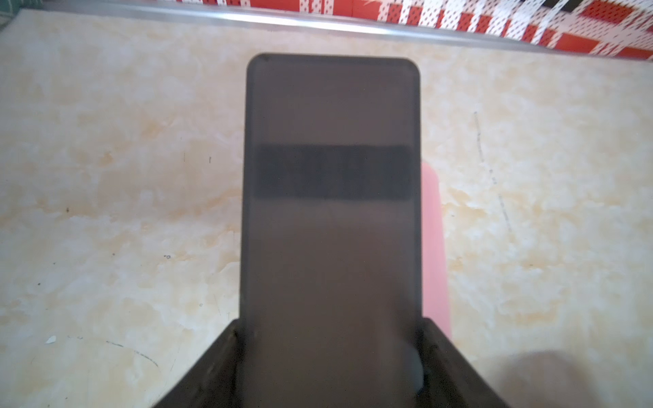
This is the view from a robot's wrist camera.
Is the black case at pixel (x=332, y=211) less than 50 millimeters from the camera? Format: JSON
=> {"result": false}
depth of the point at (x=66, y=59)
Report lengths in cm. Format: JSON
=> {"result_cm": 24.1}
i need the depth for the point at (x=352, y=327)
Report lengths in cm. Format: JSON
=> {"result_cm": 8.4}
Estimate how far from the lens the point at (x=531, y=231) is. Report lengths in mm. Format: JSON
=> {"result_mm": 263}
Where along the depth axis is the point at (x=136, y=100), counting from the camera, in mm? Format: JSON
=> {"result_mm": 241}
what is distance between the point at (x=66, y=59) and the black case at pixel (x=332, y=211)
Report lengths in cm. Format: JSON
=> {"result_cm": 34.9}
